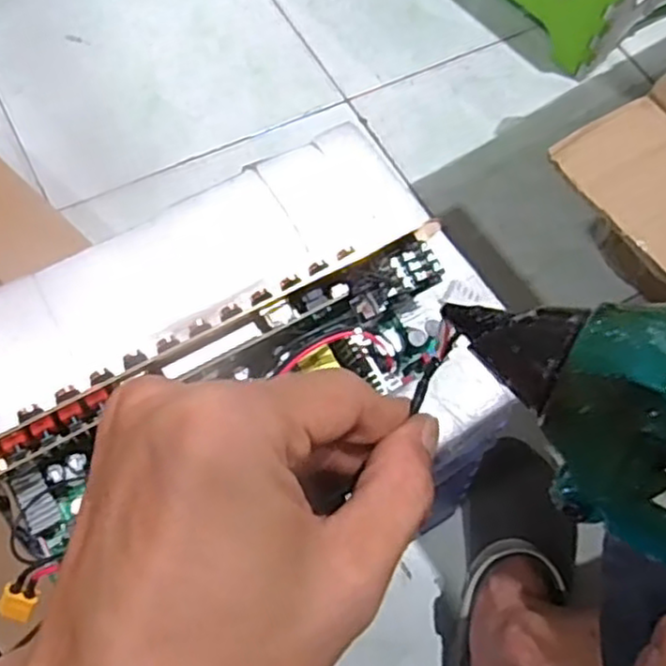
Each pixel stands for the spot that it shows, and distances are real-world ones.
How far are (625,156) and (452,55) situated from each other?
55.5 cm

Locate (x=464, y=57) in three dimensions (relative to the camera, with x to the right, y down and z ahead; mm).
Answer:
(176, -377, 940)

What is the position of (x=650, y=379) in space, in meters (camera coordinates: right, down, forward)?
(0.070, 0.010, 0.161)

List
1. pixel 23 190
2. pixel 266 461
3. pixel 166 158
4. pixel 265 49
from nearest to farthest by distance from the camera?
pixel 266 461
pixel 23 190
pixel 166 158
pixel 265 49

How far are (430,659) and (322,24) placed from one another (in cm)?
77.7

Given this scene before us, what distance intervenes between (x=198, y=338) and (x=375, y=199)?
16.7 cm

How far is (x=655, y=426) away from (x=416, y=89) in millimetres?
818

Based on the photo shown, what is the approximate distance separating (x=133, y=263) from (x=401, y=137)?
0.544 metres

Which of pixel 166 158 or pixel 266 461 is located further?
pixel 166 158

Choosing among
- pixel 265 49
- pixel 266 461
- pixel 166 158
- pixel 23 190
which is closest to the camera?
pixel 266 461

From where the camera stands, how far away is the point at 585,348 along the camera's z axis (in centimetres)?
16.9

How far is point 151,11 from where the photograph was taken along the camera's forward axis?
2.963 feet

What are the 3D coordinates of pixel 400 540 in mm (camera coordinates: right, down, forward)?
(15, 50, 170)

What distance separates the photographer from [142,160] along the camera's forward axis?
2.669 feet

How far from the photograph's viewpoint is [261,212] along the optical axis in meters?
0.434

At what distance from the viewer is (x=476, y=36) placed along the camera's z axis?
3.153 feet

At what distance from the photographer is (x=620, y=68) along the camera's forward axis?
0.971m

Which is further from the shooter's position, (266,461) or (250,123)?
(250,123)

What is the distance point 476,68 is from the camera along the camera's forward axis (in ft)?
3.062

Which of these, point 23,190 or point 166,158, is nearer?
point 23,190

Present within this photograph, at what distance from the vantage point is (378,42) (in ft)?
3.022

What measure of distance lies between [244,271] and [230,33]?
2.017ft

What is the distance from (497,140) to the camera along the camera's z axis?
35.15 inches
